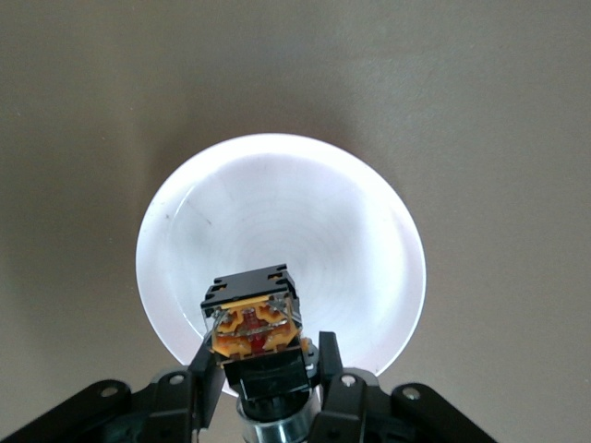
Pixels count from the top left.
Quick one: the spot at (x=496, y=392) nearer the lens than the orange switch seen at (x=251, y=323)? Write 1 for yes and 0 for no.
0
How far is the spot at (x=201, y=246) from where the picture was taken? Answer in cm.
roughly 24.3 cm
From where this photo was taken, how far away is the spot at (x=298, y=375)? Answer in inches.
roughly 5.1 in
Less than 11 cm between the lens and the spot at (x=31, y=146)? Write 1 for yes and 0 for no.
0
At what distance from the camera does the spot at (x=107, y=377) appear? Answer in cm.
roughly 28.5 cm
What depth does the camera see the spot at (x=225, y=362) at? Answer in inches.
roughly 5.2 in
